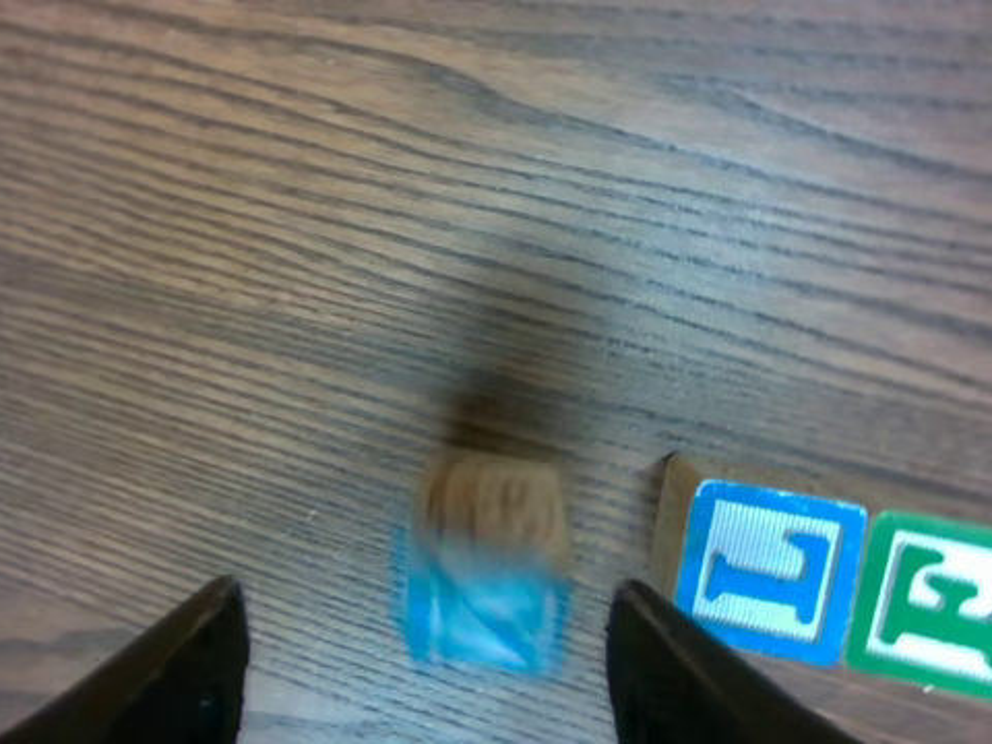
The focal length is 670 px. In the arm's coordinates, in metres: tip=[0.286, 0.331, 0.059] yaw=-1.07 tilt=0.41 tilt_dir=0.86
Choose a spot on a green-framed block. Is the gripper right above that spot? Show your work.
Green-framed block: pixel (955, 592)
Spot straight below the gripper: (466, 502)
Error right in the image: about 0.089 m
Error up in the image: about -0.004 m
Image right, in the arm's axes = (cos(yaw), sin(yaw)) = (cos(-1.07), sin(-1.07)) = (0.480, -0.877)
Image up, in the arm's axes = (-sin(yaw), cos(yaw)) = (0.877, 0.480)
Move = error right * image right + error up * image up = 0.089 * (0.480, -0.877) + (-0.004) * (0.877, 0.480) = (0.039, -0.080) m
Target = tip + move = (0.286, 0.331) + (0.039, -0.080) = (0.325, 0.251) m
Length of the move = sqrt(0.039^2 + (-0.080)^2) = 0.089 m
Lined up (within 0.02 m)? 0.089 >= 0.02, so no
